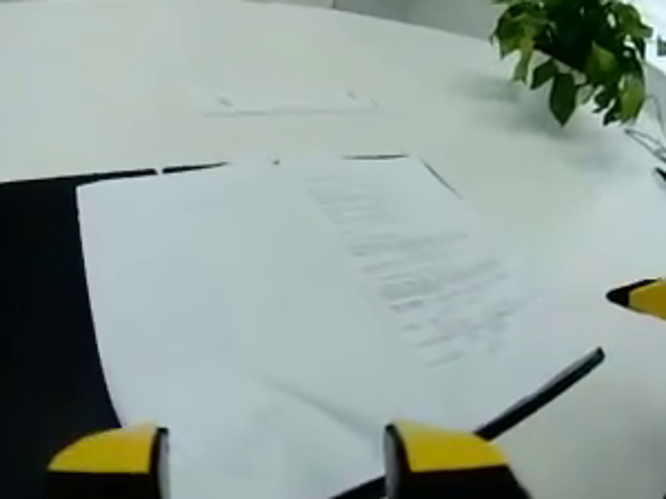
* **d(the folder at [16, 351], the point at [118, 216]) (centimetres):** 14.2
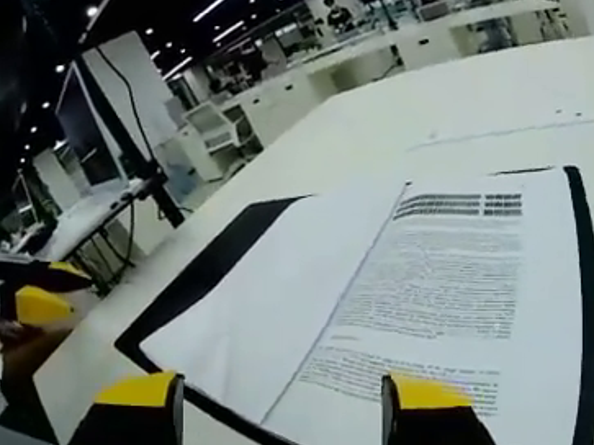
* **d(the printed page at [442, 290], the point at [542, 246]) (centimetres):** 8.7
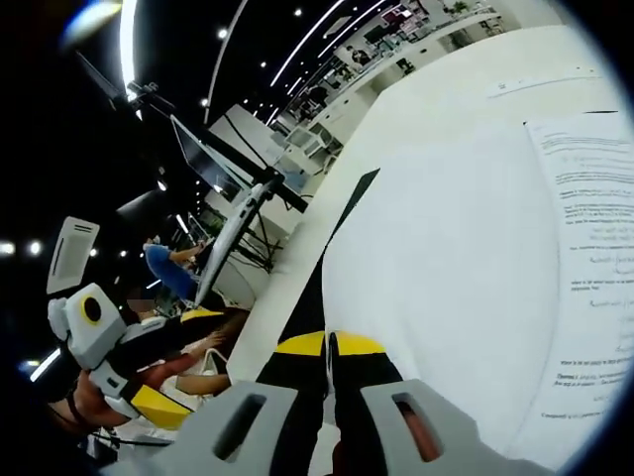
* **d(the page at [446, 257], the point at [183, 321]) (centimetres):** 24.0
